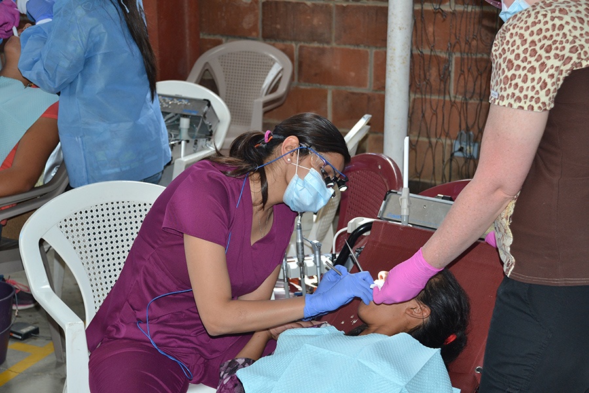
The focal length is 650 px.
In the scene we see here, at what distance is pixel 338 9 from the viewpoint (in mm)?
3910

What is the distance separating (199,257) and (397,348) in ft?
1.68

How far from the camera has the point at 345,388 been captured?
4.66 feet

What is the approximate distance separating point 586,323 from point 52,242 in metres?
1.42

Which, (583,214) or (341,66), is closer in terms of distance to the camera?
(583,214)

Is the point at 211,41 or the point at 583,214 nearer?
the point at 583,214

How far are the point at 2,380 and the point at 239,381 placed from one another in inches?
53.9

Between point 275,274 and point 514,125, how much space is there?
0.94 metres

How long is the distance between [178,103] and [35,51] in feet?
2.83

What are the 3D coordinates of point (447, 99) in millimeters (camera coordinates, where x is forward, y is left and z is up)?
(3820, -903, 572)

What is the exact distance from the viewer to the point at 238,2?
4.15 meters

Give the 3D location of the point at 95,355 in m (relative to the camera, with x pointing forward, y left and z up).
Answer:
(1.67, 0.51, -0.41)

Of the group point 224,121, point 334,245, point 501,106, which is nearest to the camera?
point 501,106

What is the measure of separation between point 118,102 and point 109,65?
5.5 inches

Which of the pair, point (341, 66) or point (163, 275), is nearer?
point (163, 275)

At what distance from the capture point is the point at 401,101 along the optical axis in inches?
128

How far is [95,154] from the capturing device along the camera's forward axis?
8.01 feet

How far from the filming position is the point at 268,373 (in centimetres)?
148

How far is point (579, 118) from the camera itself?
3.55 feet

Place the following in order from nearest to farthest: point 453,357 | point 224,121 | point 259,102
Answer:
point 453,357, point 224,121, point 259,102

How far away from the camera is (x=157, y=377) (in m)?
1.60

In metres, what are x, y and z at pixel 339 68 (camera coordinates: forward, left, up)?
(4.02, -0.28, 0.79)

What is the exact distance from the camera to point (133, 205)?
2074mm
